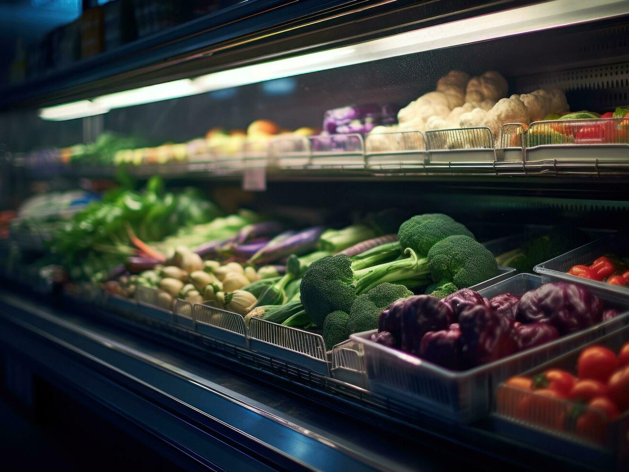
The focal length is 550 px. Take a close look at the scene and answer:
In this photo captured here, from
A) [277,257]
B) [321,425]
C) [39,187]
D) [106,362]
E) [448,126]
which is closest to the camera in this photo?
[321,425]

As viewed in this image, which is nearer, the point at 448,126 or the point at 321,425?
the point at 321,425

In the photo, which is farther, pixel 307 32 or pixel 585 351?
pixel 307 32

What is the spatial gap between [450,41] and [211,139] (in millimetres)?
1680

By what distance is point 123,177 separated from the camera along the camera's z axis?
11.5ft

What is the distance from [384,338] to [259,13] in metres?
1.05

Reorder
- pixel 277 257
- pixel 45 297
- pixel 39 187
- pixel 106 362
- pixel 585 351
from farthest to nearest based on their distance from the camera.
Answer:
pixel 39 187 → pixel 45 297 → pixel 277 257 → pixel 106 362 → pixel 585 351

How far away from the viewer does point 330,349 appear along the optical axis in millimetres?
1578

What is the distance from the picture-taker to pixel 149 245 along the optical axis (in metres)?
3.14

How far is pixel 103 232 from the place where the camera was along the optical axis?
10.2 ft

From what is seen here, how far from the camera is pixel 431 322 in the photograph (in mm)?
1271

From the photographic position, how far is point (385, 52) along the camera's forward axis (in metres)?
1.79

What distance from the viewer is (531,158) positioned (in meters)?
1.42

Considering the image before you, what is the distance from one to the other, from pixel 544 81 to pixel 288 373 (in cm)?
123

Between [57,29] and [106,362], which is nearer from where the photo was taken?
[106,362]

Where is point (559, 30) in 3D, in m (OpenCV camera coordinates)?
(0.74, -0.62, 1.67)

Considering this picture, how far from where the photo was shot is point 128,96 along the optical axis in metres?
3.06

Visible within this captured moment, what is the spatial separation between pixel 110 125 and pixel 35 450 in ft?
7.21

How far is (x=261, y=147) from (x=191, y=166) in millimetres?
569

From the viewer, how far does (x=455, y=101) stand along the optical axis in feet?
5.70

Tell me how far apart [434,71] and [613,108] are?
0.55 meters

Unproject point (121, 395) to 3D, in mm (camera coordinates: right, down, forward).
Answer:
(-679, 561, 1937)

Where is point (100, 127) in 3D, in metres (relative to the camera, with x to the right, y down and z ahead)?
(-1.58, -0.80, 4.06)
